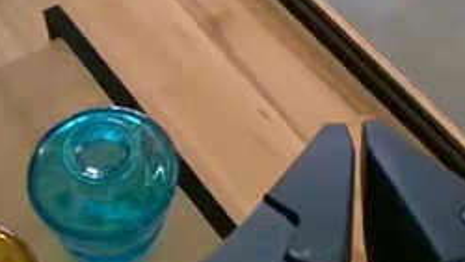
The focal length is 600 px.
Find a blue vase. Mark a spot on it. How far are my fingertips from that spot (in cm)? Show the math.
Where the fingertips would meet: at (357, 146), depth: about 10.9 cm
Blue vase: at (103, 177), depth: about 27.1 cm
Ahead = object depth - fingertip depth = 27.1 - 10.9 = 16.2 cm
Right of the fingertips: about -9.9 cm
Down from the fingertips: about 4.2 cm
Distance = sqrt(ahead^2 + right^2 + down^2) = sqrt(16.2^2 + (-9.9)^2 + 4.2^2) = 19.4 cm
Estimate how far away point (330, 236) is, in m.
0.064
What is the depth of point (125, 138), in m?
0.287
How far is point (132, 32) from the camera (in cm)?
61.1
